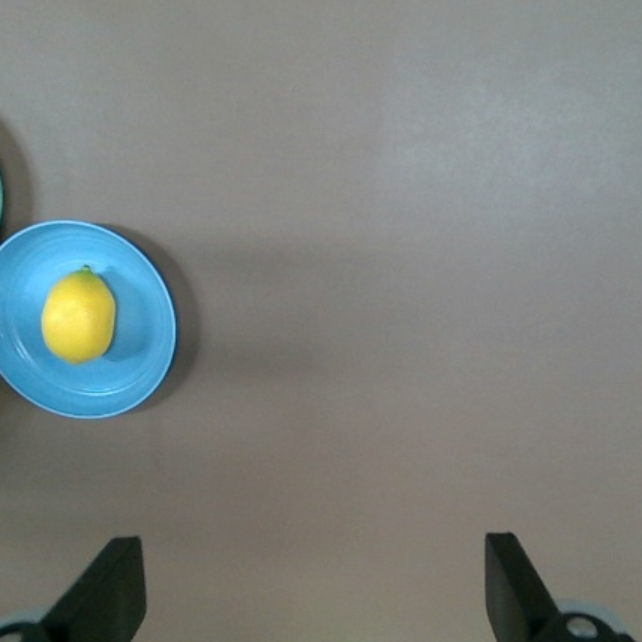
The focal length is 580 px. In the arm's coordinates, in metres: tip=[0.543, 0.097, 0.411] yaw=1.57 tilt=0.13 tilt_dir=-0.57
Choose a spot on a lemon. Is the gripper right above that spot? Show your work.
Lemon: at (78, 306)
Spot straight below the gripper: (369, 295)
Error right in the image ~ -0.259 m
Error up in the image ~ 0.002 m
Image right, in the arm's axes = (cos(yaw), sin(yaw)) = (cos(1.57), sin(1.57)) = (0.001, 1.000)
Image up, in the arm's axes = (-sin(yaw), cos(yaw)) = (-1.000, 0.001)
Move = error right * image right + error up * image up = -0.259 * (0.001, 1.000) + 0.002 * (-1.000, 0.001) = (-0.002, -0.259) m
New position = tip + move = (0.543, 0.097) + (-0.002, -0.259) = (0.541, -0.162) m
Distance to move = sqrt((-0.002)**2 + (-0.259)**2) = 0.259 m
Lined up (within 0.02 m)? 0.259 >= 0.02, so no
